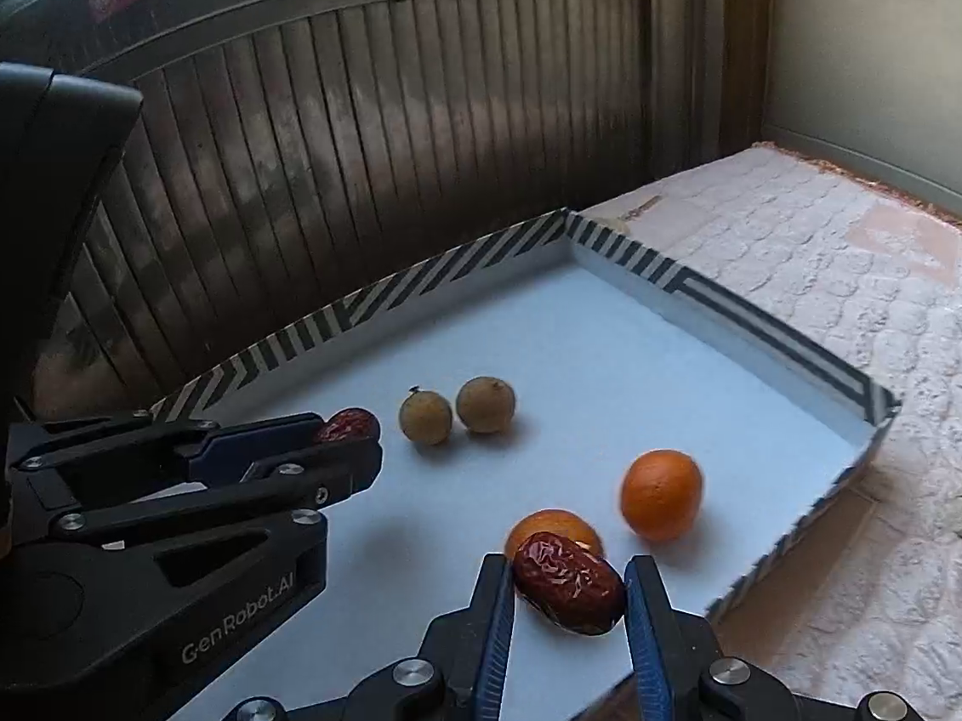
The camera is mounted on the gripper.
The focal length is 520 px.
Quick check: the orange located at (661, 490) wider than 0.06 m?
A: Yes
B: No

B

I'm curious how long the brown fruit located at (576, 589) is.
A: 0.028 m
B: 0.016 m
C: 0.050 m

A

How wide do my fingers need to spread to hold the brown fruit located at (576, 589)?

0.017 m

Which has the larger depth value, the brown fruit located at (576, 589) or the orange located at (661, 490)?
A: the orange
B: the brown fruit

A

